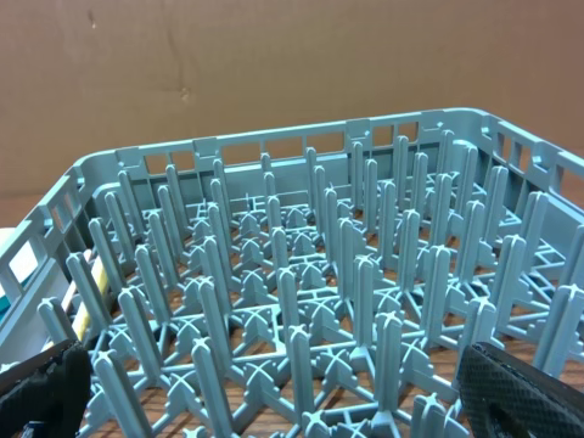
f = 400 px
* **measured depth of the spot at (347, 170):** 0.498 meters
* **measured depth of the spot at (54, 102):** 0.556 meters
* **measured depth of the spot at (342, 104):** 0.574 meters
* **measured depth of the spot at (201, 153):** 0.478 meters
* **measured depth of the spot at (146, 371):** 0.289 meters
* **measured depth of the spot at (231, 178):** 0.489 meters
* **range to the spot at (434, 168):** 0.505 meters
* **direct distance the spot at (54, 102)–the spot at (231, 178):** 0.304 meters
